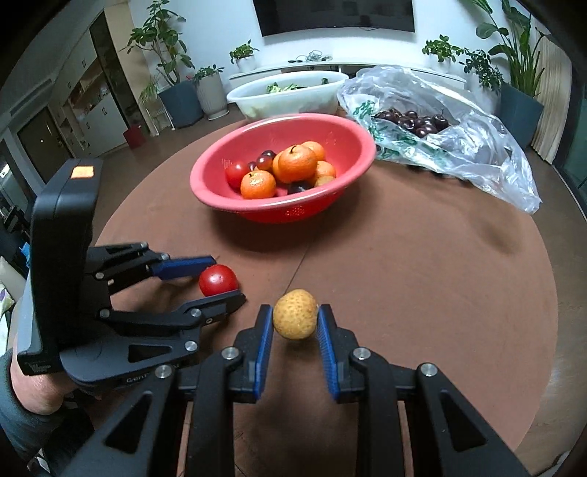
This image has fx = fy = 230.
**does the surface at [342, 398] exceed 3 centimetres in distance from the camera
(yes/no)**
Yes

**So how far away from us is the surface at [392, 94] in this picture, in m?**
Close to 0.251 metres.

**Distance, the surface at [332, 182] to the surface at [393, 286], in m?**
Looks like 0.093 metres.

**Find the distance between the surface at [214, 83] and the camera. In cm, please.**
Looks like 160.1 centimetres.

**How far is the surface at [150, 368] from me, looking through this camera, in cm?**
Roughly 8.7 centimetres from the viewpoint.

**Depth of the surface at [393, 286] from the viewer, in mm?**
I'd say 165 millimetres.

